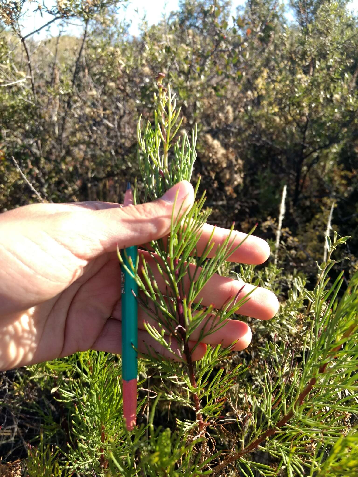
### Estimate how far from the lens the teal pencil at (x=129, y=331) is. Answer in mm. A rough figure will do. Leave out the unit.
235

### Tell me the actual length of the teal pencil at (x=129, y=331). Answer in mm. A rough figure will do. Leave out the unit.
123

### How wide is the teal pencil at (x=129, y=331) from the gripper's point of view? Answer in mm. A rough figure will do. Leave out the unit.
7

